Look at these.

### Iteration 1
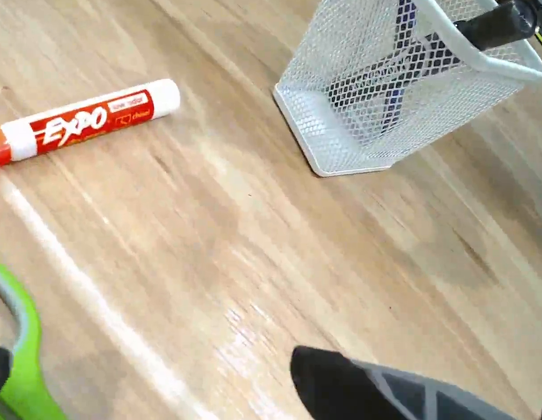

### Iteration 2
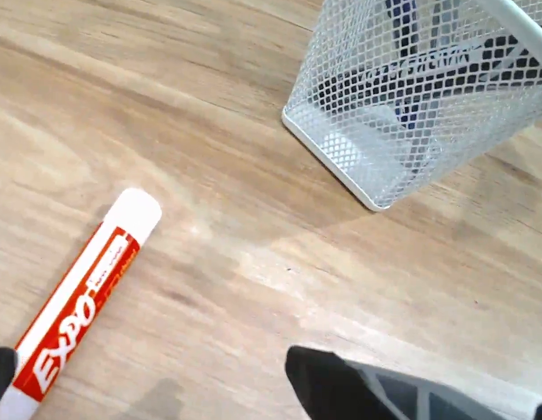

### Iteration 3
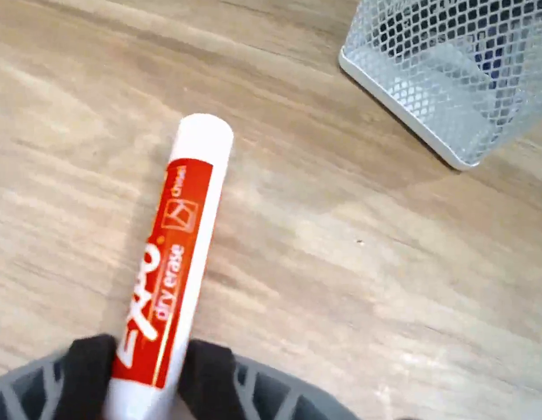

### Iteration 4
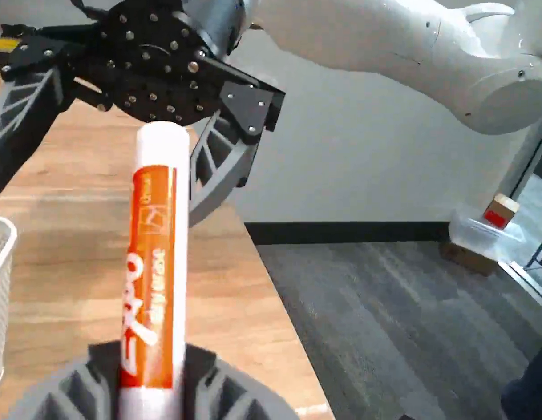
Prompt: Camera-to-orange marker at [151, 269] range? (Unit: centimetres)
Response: Close to 11.5 centimeters.

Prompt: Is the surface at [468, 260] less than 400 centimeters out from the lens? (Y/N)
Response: Y.

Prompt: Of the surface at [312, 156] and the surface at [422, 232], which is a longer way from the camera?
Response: My answer is the surface at [422, 232].

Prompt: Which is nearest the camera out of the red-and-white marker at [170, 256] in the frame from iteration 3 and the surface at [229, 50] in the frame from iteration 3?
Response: The red-and-white marker at [170, 256] in the frame from iteration 3 is closer.

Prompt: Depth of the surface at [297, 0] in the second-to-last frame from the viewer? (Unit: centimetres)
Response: Approximately 20.5 centimeters.

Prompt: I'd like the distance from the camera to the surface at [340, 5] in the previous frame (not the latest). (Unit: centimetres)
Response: It's 21.3 centimeters away.

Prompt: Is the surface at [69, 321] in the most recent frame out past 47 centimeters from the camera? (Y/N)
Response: N.

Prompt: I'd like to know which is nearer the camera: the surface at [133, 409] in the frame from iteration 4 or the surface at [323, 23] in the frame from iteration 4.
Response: The surface at [133, 409] in the frame from iteration 4 is nearer the lens.

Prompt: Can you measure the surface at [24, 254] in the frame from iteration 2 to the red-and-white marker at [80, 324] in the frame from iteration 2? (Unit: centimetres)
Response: It comes to 4.1 centimeters.

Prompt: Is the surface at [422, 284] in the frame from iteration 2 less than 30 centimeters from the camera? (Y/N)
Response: Y.

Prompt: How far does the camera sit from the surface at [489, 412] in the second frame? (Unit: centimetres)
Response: That's 7.7 centimeters.

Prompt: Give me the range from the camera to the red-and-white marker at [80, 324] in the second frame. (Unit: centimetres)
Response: It's 12.8 centimeters away.

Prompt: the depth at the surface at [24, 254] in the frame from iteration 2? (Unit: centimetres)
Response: It's roughly 14.5 centimeters from the lens.

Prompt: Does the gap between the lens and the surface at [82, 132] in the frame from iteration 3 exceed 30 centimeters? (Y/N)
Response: N.

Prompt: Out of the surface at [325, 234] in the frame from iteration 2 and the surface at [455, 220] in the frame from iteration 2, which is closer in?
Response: Pretty sure it's the surface at [325, 234] in the frame from iteration 2.

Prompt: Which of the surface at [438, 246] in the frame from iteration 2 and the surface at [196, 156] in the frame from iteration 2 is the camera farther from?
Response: The more distant is the surface at [438, 246] in the frame from iteration 2.

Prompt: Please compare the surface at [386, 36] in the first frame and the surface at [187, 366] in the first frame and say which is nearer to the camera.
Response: The surface at [187, 366] in the first frame, it seems.

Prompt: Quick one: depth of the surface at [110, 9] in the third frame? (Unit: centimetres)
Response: It's 17.0 centimeters away.

